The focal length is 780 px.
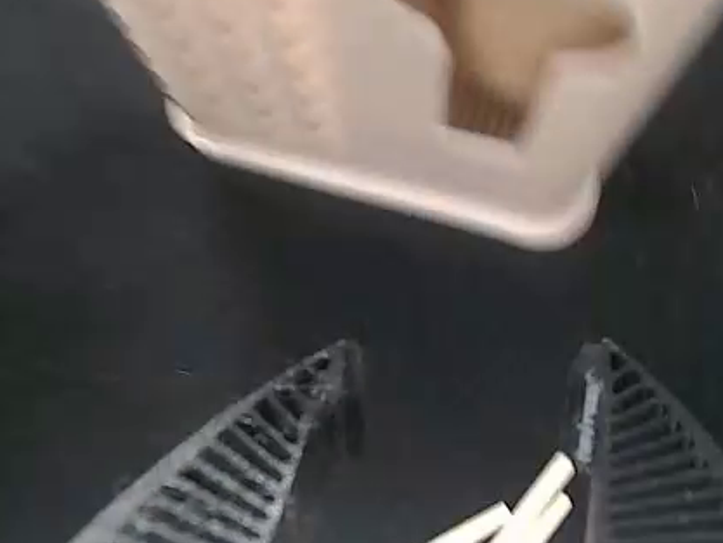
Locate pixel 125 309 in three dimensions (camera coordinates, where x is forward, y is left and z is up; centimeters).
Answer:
(24.8, 7.2, -1.2)

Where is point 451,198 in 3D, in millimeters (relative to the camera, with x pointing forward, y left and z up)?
(248, -29, 23)

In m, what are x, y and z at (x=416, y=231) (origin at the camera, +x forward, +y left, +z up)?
(0.247, -0.018, 0.013)

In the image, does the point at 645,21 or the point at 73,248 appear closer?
the point at 645,21

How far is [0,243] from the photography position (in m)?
0.258

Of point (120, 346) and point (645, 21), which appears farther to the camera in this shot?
point (120, 346)

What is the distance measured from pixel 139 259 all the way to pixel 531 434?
13.2cm

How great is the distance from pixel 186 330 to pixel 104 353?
2.5 cm

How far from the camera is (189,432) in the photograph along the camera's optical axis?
236mm

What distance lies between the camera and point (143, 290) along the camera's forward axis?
0.819 ft

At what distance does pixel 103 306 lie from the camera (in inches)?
9.82

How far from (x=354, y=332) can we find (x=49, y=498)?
9.8cm

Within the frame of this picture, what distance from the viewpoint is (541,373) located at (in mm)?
231

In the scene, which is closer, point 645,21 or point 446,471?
point 645,21

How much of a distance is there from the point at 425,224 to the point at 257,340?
6.3 cm

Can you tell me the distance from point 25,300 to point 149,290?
0.038 meters

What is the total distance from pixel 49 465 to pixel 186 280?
65 millimetres

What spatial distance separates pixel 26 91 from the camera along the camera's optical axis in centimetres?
27.3

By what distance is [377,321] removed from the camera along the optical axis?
0.788ft

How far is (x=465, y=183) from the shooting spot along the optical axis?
0.764 ft

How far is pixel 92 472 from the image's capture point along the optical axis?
23.6 centimetres
